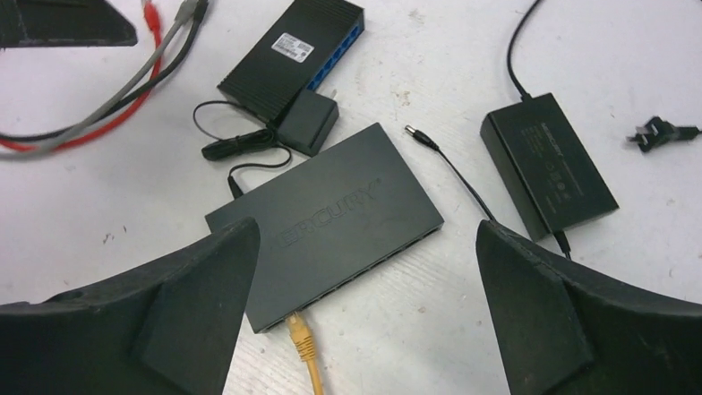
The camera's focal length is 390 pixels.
Where along the depth axis is the plug at x=658, y=133, counting from the camera?
Approximately 311 mm.
How far should the end effector advance along its axis to be level with the power adapter at x=560, y=195?
Approximately 89 mm.
In which lateral direction, left or right, does the power adapter at x=560, y=195 sit relative to the gripper?
Right.
Quick one: is the plug at x=658, y=133 leftward of the tool tip?
No.
